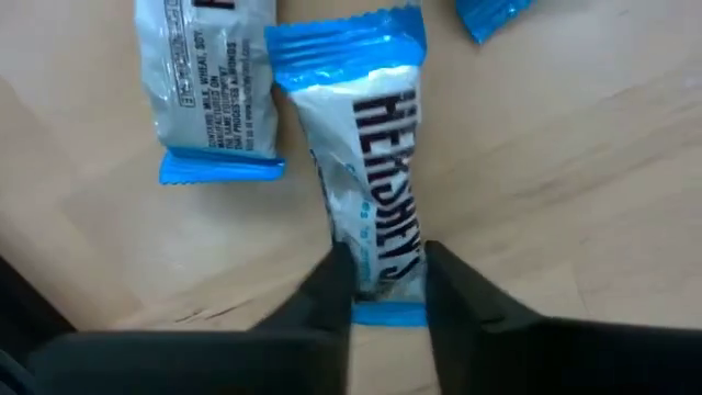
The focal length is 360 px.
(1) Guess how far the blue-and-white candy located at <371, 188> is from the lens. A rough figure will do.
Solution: 8 centimetres.
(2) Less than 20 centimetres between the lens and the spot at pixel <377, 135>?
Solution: Yes.
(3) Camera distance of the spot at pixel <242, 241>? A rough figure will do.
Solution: 11 centimetres.
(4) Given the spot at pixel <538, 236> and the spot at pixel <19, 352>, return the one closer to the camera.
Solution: The spot at pixel <538, 236>.
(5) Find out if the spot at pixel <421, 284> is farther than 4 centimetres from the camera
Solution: Yes.
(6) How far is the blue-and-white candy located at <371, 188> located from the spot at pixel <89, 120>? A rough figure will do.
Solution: 8 centimetres.
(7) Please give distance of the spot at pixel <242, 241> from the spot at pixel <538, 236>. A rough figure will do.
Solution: 9 centimetres.
